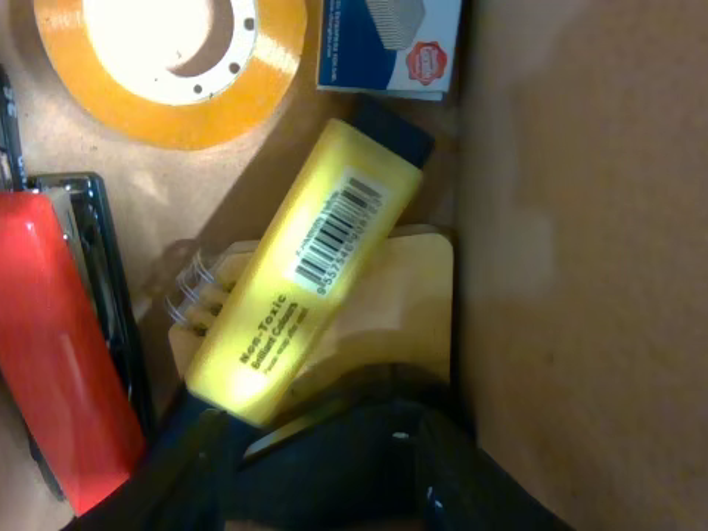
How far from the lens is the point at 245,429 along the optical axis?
127 millimetres

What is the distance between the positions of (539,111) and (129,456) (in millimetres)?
129

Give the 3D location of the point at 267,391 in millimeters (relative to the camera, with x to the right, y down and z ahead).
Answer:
(-23, 33, 124)

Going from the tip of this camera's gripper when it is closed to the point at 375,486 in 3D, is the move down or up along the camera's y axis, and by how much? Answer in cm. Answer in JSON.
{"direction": "down", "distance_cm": 2.8}

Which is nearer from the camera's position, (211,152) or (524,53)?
(524,53)

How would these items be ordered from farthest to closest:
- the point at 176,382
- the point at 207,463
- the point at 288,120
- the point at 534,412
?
the point at 176,382
the point at 288,120
the point at 534,412
the point at 207,463

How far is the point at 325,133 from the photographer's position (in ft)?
0.366

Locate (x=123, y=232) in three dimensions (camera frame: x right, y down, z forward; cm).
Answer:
(-6.5, -0.9, 13.0)

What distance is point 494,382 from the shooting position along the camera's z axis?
0.381ft

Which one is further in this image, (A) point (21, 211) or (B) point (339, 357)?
(B) point (339, 357)

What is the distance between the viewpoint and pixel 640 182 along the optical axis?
0.198 feet

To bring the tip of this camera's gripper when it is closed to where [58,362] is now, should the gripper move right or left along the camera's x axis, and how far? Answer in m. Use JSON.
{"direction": "left", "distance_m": 0.061}

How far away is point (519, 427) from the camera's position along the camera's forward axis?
0.104 metres

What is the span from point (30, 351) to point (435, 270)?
0.331 feet

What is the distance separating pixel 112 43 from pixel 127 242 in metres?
0.053

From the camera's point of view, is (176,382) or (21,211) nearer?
(21,211)

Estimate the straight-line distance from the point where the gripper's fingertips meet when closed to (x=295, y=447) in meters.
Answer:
0.036

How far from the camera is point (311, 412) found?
0.442 ft

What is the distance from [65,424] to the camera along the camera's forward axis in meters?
0.114

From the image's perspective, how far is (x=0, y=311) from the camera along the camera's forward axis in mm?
97

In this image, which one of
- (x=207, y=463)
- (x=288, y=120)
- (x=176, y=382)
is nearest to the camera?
(x=207, y=463)

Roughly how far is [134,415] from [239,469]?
0.034 m

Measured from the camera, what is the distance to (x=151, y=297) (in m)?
0.138

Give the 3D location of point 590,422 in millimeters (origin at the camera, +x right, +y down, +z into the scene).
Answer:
(37, 24, 77)

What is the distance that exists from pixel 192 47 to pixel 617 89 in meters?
0.087

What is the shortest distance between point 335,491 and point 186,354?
0.057 m

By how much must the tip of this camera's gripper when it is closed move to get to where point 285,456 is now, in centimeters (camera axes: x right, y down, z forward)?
(-1.1, 1.7, 3.2)
